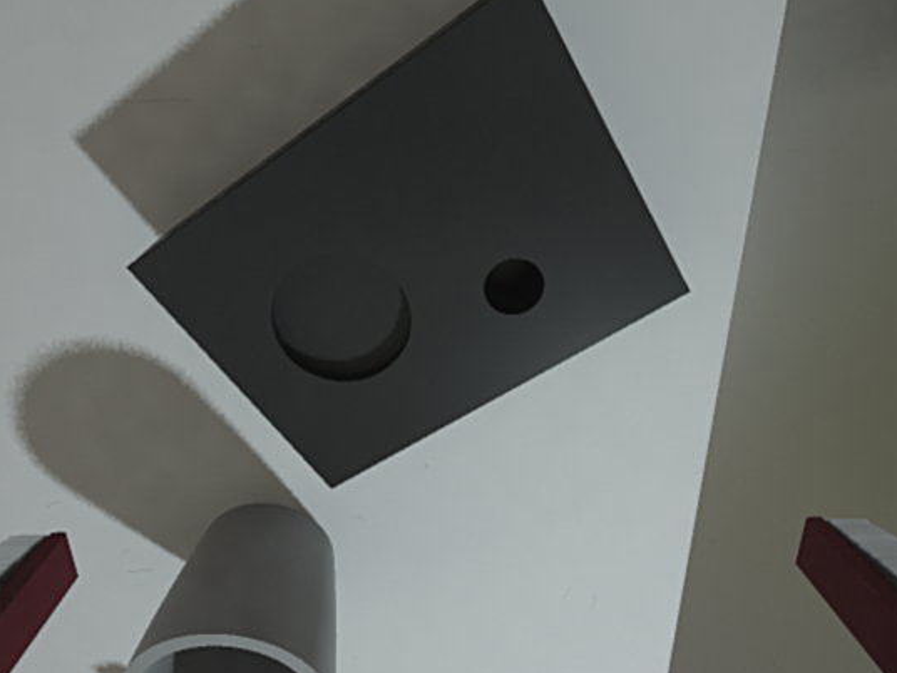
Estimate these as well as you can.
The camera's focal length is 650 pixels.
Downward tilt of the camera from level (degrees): 64
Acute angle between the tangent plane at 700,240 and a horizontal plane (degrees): 0
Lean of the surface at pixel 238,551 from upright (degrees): 7
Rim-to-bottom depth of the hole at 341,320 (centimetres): 0.5
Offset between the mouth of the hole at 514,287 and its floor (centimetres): 1.5
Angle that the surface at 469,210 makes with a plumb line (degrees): 90
